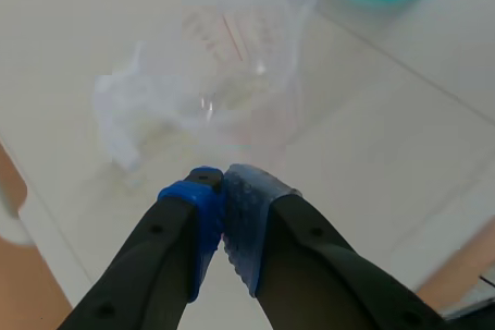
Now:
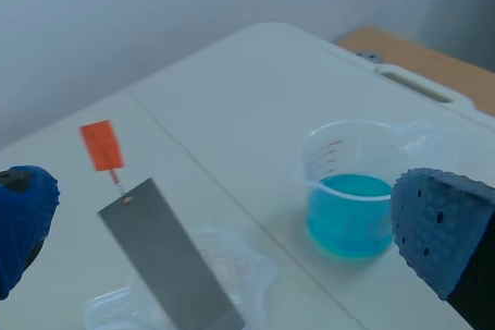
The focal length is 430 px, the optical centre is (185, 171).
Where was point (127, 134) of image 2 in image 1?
out of view
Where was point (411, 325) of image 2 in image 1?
[470, 56]
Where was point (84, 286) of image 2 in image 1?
[89, 91]
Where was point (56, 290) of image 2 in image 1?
[60, 100]
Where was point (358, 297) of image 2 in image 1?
[404, 39]
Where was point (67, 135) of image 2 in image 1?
out of view
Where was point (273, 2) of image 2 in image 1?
out of view
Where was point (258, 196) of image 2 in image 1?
out of view
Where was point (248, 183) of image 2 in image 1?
out of view
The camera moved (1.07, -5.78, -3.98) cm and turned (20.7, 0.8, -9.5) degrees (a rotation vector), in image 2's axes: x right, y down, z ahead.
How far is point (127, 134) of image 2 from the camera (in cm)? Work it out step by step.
Same point in image 1: out of view, so can't triangulate
Depth ~ 55.3 cm
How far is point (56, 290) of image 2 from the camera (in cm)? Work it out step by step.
Same point in image 1: (60, 100)
Lens distortion: small
Corrected for the turn = (60, 100) rotated by (-20.7, -0.8, 9.5) degrees = (54, 236)
Disparity in y = 236 - 290 = -54 px
Pixels from centre = 236 - 171 = 65 px
Depth = (focal length * move down - pixels from centre * move ahead) / disparity = (430 * (-5.78) - 65 * (-3.98)) / (-54) = (-2485.4 - (-258.7)) / (-54) = -2226.7 / (-54) = 41.2 cm
